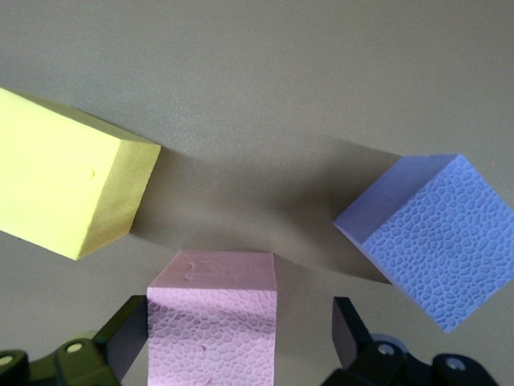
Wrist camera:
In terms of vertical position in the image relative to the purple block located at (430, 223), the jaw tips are further down.
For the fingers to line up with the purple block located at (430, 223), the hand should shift 8.7 centimetres to the right.
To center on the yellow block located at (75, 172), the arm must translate left.
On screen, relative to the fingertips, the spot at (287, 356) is lower.
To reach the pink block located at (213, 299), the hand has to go left.
